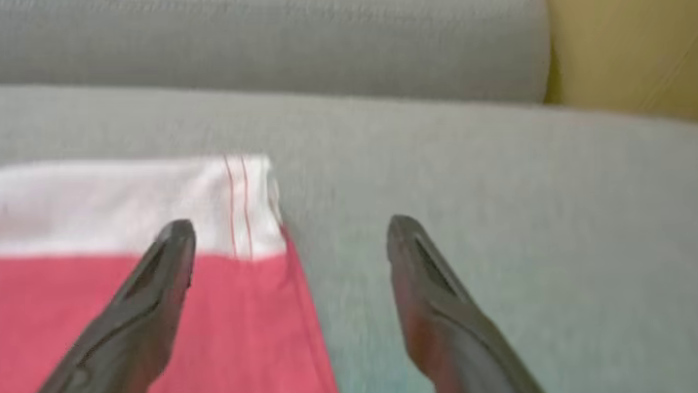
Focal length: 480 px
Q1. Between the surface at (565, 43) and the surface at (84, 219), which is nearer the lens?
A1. The surface at (84, 219)

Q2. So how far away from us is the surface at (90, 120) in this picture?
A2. 8.2 inches

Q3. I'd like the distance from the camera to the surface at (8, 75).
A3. 14.4 inches

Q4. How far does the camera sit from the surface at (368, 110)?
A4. 9.5 inches

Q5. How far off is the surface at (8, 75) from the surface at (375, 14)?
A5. 12.0 inches

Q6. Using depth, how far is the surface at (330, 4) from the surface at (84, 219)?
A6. 10.4 inches

